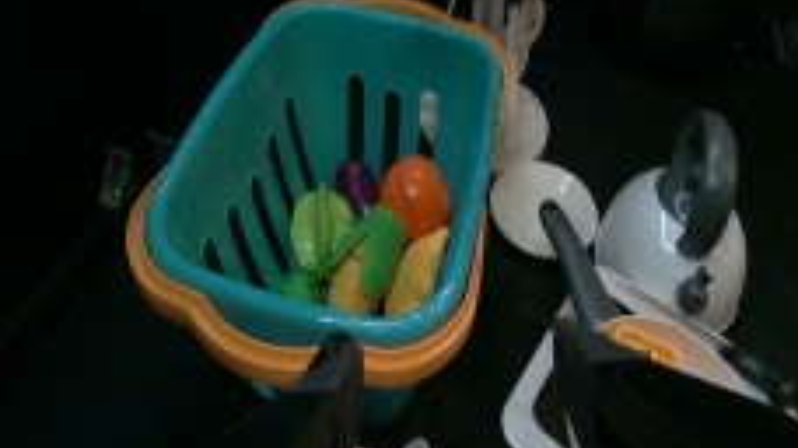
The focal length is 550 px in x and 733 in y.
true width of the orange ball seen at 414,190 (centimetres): 4.3
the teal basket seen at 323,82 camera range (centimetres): 42.6
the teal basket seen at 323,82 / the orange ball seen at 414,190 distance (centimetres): 9.9
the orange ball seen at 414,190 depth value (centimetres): 40.7
